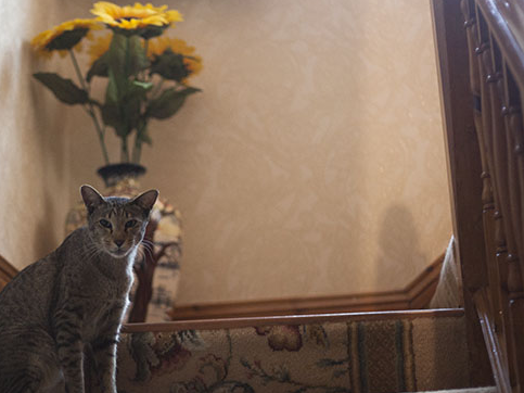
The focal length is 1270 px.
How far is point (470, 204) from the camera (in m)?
1.824
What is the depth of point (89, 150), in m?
3.039
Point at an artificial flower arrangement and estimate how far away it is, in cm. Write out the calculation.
Position in the image: (124, 70)
Endpoints: (61, 24), (178, 109)
Size in pixels = √((178 - 61)² + (109 - 24)²) = 145 px
Real size ≈ 31.8 cm
Distance = focal length · real size / size in pixels = 1270 · 31.8 / 145 = 278.5 cm
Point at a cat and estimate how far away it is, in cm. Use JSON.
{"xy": [53, 314], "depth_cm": 199.5}
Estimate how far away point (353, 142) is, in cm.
287.1
